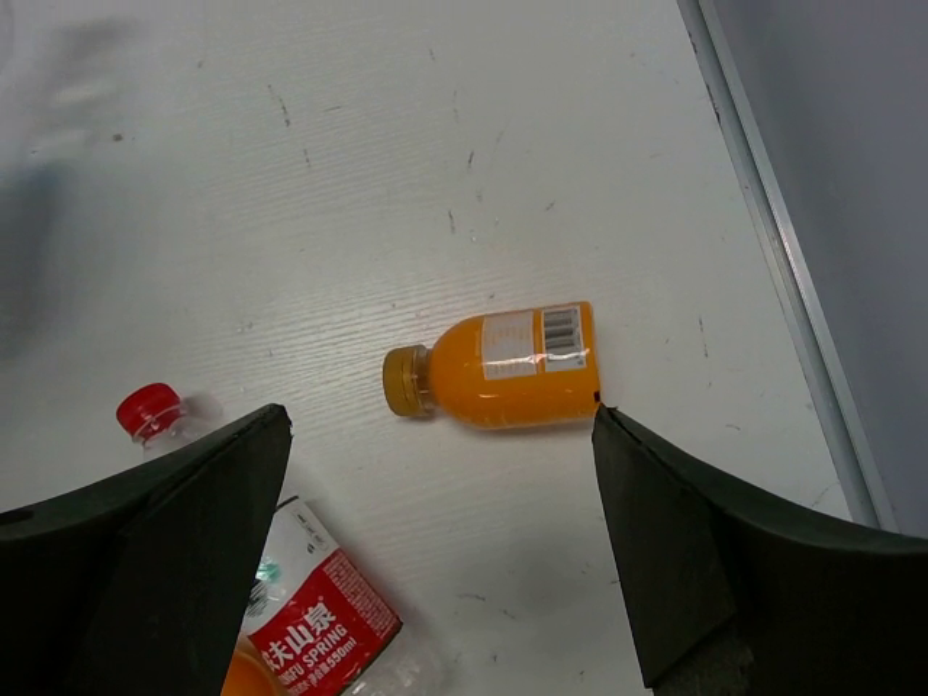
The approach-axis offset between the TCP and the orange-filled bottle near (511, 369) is 3.7 inches.
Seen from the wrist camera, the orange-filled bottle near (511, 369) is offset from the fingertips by 1.1 inches right.
